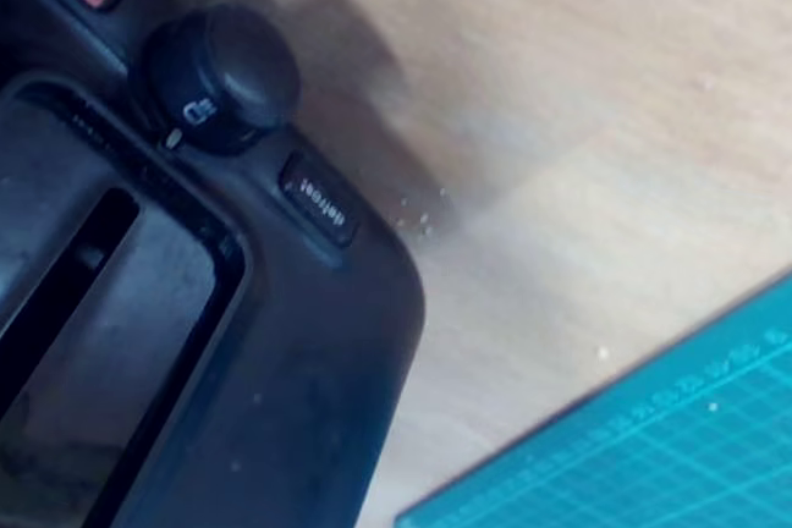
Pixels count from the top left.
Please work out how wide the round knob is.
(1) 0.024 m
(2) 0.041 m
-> (2)
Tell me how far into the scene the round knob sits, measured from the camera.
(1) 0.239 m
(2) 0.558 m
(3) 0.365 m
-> (1)
